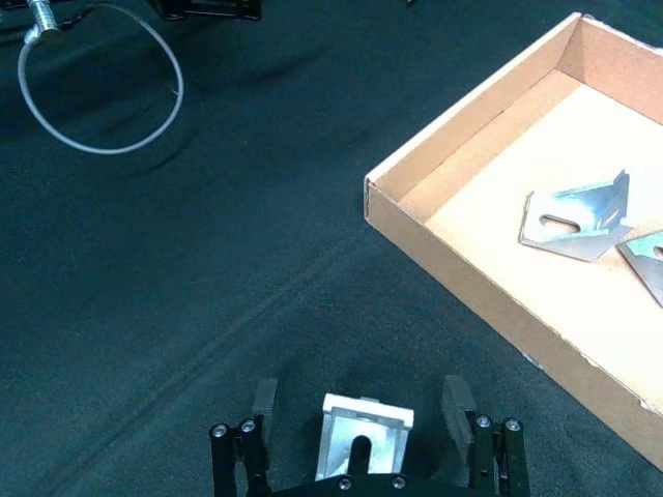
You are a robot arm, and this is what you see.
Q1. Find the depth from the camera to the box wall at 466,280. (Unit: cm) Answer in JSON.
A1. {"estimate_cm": 19.9}

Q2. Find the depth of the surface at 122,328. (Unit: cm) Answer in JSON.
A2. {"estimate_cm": 21.8}

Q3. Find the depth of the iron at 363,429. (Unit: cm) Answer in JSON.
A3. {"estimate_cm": 18.3}

